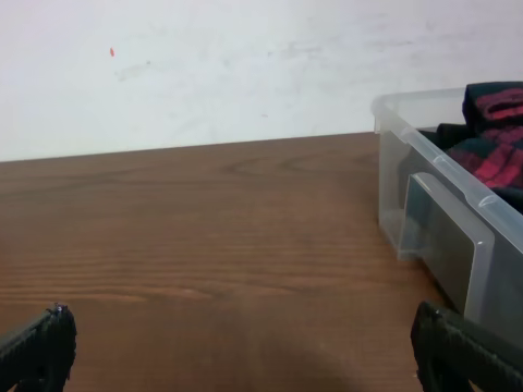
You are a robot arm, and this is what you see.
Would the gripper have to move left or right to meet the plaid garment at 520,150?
right
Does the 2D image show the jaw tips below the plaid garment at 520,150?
yes
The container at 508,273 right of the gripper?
yes
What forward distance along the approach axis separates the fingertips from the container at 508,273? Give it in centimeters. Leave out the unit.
9.1
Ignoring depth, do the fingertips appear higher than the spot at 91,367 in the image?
yes
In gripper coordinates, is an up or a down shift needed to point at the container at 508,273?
down
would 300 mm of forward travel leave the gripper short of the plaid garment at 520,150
no
